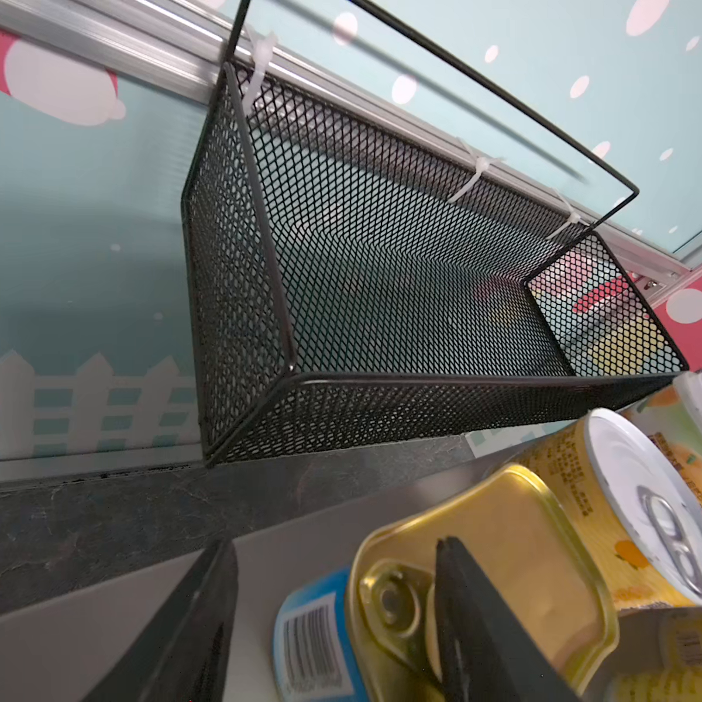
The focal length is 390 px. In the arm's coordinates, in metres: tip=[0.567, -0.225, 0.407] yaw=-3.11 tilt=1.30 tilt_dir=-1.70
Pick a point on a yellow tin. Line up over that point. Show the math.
Yellow tin: at (633, 510)
Going straight down, the gripper lands at: (257, 611)
Gap right in the picture ~ 0.126 m
Gap up in the picture ~ 0.031 m
Picture right, in the arm's axes = (cos(yaw), sin(yaw)) = (cos(-3.11), sin(-3.11)) = (-1.000, -0.032)
Picture up, in the arm's axes = (-sin(yaw), cos(yaw)) = (0.032, -1.000)
Move = gap right * picture right + gap up * picture up = 0.126 * (-1.000, -0.032) + 0.031 * (0.032, -1.000) = (-0.125, -0.035) m
New position = tip + move = (0.567, -0.225) + (-0.125, -0.035) = (0.442, -0.260) m
Distance to move = sqrt((-0.125)**2 + (-0.035)**2) = 0.130 m
Lined up already (within 0.02 m)? 0.130 >= 0.02, so no
